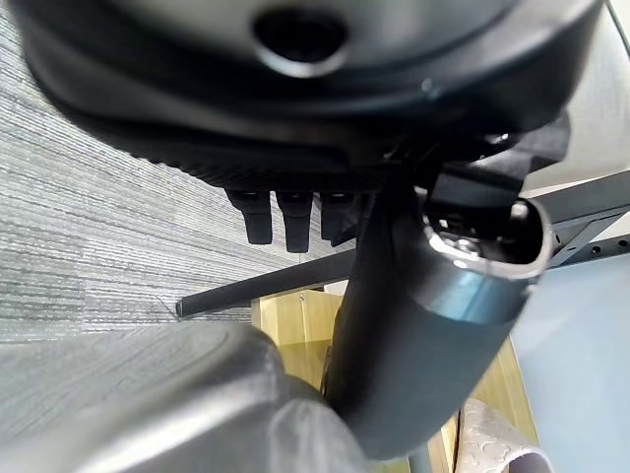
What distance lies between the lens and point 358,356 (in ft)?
0.283

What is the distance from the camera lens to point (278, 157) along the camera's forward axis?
2.41 inches

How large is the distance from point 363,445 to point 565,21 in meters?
0.121

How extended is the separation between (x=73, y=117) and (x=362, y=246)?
66mm

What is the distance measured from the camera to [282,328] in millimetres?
354

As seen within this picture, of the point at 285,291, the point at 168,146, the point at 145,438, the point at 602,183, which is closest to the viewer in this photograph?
the point at 168,146

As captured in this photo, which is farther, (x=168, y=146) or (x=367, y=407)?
(x=367, y=407)

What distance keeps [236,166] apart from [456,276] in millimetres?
52

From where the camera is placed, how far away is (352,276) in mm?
87

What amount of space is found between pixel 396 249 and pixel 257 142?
0.119 feet

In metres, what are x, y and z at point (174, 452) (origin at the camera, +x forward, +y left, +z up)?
(0.116, 0.060, -0.079)

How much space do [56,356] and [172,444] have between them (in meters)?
0.089

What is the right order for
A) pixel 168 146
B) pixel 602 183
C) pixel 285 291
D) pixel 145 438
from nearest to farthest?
pixel 168 146
pixel 145 438
pixel 602 183
pixel 285 291

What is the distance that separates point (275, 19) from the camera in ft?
0.139

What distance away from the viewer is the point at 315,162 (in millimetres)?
64

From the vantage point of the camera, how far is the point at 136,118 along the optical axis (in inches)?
2.05

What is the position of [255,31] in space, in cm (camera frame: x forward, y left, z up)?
(4.3, 1.1, 3.1)

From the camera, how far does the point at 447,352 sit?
0.227ft

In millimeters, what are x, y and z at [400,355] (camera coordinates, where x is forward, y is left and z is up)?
(74, -18, -26)

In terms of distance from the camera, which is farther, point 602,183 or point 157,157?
point 602,183

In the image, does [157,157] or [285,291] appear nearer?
[157,157]

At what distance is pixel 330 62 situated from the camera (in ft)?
0.149
